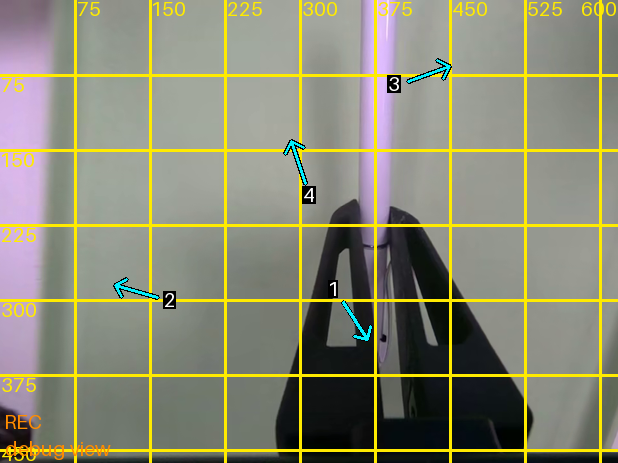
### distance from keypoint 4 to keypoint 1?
about 4.4in

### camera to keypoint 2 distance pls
about 8.4in

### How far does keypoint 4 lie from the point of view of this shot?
about 7.0in

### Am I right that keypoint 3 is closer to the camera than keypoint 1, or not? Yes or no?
no

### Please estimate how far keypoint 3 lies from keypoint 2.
about 7.2in

